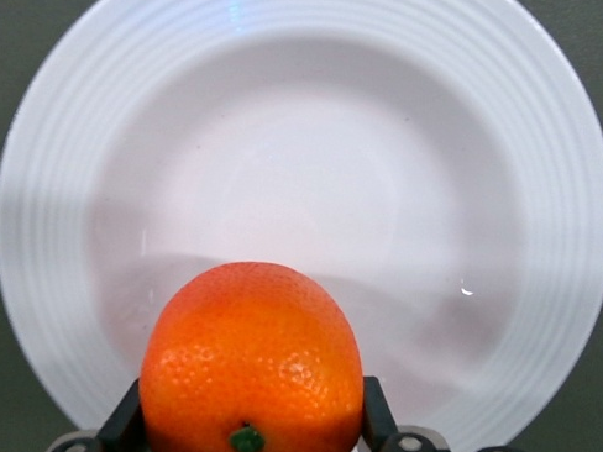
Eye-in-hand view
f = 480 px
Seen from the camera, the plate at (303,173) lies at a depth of 19.0 centimeters.
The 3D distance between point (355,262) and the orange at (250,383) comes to 8.9 centimeters.
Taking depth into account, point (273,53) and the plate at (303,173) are 4.6 centimeters apart.
